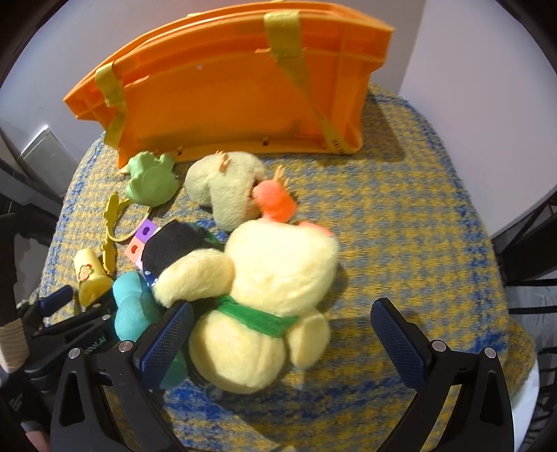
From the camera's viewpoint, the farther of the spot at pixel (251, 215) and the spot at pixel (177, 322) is the spot at pixel (251, 215).
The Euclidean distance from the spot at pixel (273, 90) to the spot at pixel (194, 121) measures eighty-three millimetres.
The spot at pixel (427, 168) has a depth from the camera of one hundred eighty-seven millimetres.
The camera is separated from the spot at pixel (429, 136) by two hundred twelve millimetres.
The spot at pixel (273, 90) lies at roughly one hundred fifty-two millimetres from the camera.
